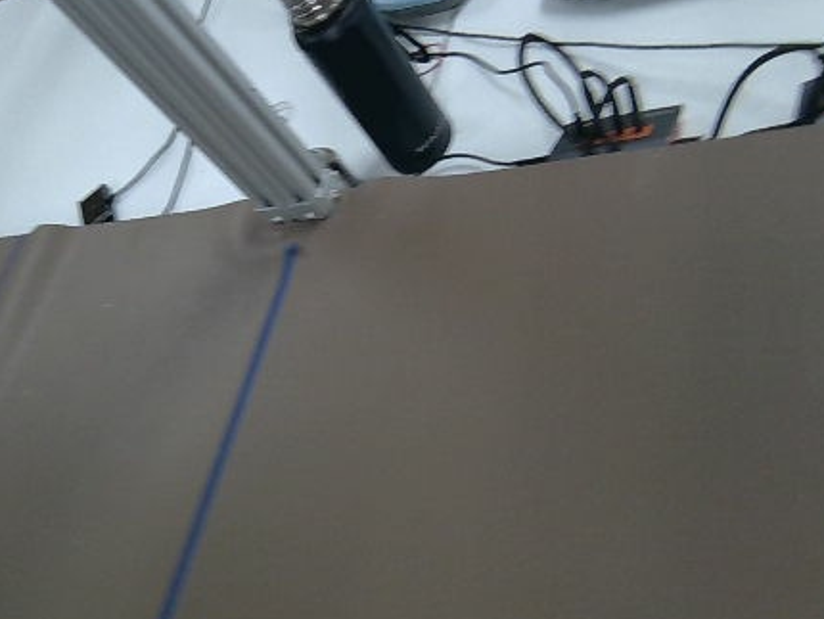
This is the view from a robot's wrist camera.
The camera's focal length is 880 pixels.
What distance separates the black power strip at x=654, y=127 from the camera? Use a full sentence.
The range from the camera to the black power strip at x=654, y=127 is 26 inches.
